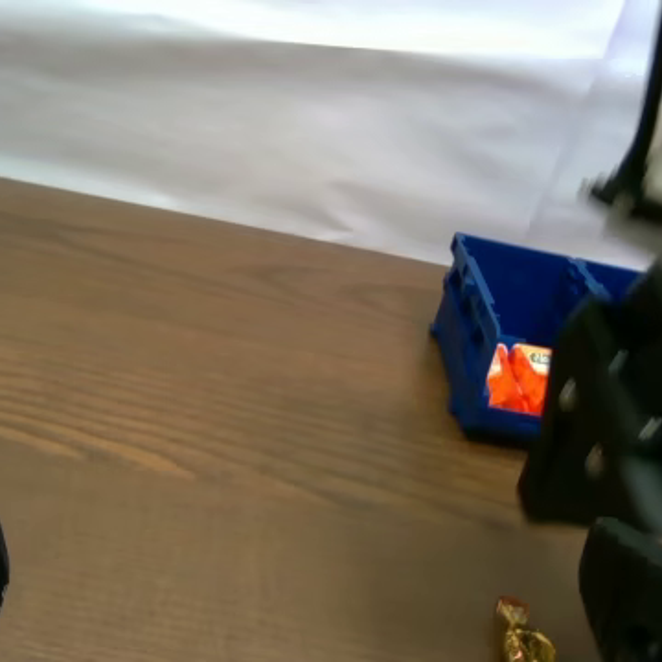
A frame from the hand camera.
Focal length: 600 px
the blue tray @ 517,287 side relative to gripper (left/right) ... Right
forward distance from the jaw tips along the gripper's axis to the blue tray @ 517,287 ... 39 centimetres
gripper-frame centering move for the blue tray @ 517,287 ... Right by 17 centimetres; down by 11 centimetres
